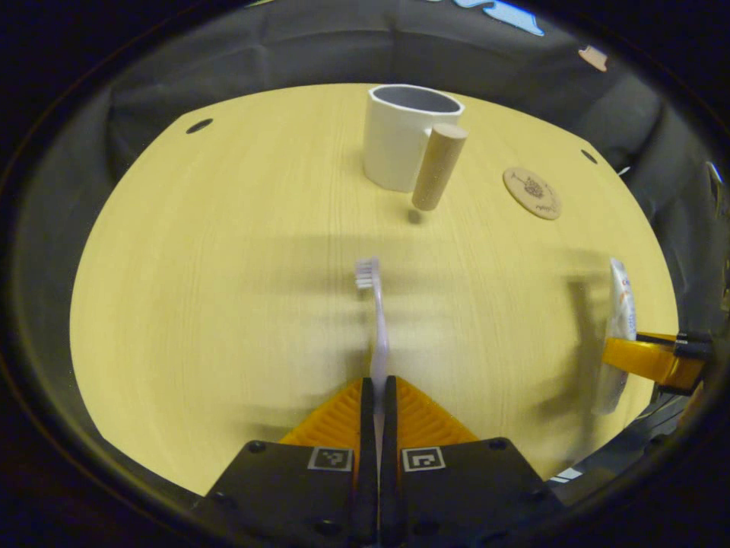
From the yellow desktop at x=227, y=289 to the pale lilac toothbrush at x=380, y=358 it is 13.8 cm.
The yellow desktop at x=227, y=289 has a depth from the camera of 18.2 cm.
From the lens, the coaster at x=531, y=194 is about 25.2 cm away.
